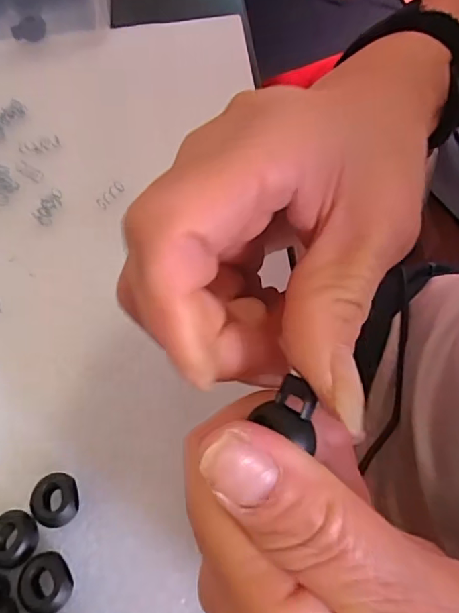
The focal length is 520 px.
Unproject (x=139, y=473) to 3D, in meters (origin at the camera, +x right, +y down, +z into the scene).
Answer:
(-0.036, 0.062, 0.205)

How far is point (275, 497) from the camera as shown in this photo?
120 mm

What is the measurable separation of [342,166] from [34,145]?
20.2 centimetres

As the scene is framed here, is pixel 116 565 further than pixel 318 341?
Yes

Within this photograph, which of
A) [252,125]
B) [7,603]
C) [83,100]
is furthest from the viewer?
[83,100]

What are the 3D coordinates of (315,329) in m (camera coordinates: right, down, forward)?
(0.020, 0.005, 0.134)

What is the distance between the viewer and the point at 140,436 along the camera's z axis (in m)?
0.21

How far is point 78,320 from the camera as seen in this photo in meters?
0.23

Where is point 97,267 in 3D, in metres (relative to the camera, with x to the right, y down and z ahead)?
(-0.063, -0.019, 0.241)

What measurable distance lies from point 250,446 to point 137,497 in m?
0.10

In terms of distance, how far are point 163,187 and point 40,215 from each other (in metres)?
0.16

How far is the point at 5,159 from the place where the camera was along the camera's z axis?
10.59 inches

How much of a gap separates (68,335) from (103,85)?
0.546ft

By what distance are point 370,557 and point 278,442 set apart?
0.03 meters

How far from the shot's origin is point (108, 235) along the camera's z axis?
0.823 ft

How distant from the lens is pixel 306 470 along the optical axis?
0.400 feet

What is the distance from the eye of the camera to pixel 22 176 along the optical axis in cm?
26.6

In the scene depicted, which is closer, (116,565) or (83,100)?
(116,565)

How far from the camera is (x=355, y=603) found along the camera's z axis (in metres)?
0.12

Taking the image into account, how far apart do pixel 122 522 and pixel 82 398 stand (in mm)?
49

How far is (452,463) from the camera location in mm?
308

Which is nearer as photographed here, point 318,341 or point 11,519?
point 318,341

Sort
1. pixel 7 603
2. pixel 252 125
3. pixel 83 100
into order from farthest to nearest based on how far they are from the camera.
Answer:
pixel 83 100
pixel 7 603
pixel 252 125
